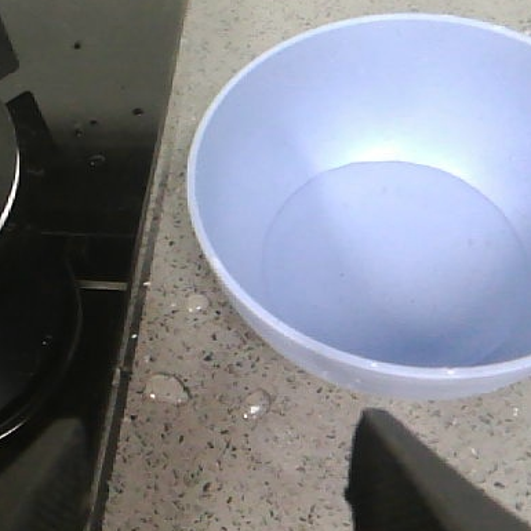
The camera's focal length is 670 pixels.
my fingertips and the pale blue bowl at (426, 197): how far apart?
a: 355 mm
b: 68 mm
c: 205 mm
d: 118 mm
c
